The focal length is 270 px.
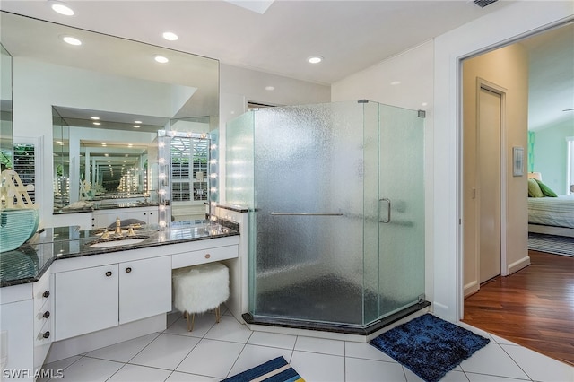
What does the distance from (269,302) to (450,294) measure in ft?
5.35

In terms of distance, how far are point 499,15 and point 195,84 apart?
8.78 feet

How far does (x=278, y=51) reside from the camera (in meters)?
2.69

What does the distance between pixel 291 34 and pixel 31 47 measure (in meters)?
2.04

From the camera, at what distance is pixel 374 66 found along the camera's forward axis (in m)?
3.05

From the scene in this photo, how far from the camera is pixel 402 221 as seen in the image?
254cm

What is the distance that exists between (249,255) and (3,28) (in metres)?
2.57

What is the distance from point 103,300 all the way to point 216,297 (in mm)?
827

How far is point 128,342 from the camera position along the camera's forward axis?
213cm

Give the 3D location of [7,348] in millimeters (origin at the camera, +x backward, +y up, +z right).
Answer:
(-1377, -810, -1438)

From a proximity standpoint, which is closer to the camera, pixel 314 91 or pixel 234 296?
pixel 234 296

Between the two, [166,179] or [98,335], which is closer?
[98,335]

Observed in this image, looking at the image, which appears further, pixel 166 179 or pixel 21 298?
pixel 166 179

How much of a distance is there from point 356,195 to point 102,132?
2231mm

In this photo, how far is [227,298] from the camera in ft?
7.95

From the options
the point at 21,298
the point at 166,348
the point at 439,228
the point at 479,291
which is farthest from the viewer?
the point at 479,291

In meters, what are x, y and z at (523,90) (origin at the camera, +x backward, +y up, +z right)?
(-3.63, 1.37, 3.21)

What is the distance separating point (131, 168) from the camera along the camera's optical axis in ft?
7.84

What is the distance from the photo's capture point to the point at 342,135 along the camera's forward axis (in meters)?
2.32

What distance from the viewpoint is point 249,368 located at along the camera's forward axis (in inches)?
71.4

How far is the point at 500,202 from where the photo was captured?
11.2ft

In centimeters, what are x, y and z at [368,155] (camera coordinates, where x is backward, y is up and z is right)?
(-231, 31, 70)

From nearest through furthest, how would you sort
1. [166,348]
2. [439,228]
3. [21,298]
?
[21,298] < [166,348] < [439,228]
